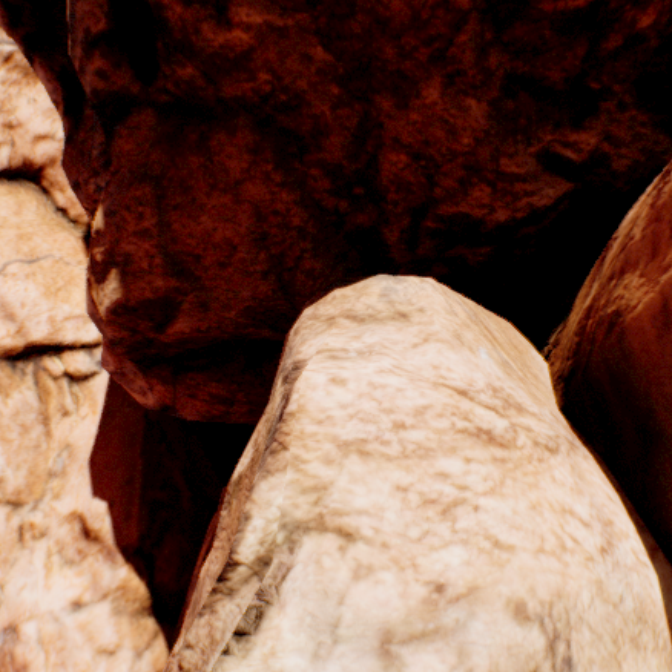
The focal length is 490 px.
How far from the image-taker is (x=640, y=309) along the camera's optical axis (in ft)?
9.19

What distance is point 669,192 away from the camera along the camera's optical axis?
8.67 feet

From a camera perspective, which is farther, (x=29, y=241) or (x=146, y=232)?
(x=29, y=241)

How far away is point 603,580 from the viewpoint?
2296mm

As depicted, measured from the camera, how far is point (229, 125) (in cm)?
469

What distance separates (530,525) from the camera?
227 cm

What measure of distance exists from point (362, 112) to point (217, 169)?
4.95ft

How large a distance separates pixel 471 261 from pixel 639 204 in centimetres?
249

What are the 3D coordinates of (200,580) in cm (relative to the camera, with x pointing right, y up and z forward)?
(-123, -223, 457)

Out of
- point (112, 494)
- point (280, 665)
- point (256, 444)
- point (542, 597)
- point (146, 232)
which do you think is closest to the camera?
point (280, 665)

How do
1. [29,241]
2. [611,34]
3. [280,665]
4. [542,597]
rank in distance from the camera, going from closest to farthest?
[280,665], [542,597], [611,34], [29,241]

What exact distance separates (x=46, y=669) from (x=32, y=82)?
16.1 meters

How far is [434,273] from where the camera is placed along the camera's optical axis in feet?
18.6

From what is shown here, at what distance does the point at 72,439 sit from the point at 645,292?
484 inches

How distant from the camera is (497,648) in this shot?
185 cm

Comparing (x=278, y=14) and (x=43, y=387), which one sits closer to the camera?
(x=278, y=14)

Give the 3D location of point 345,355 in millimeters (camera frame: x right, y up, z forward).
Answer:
(67, -111, 2906)

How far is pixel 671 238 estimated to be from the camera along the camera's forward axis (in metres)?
2.63

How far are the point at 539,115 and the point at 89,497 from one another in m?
10.6

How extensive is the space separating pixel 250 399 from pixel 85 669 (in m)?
6.28

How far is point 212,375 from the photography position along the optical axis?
6384mm

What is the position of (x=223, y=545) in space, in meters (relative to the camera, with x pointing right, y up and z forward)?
(-0.85, -1.59, 3.80)

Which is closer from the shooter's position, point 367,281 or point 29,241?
point 367,281
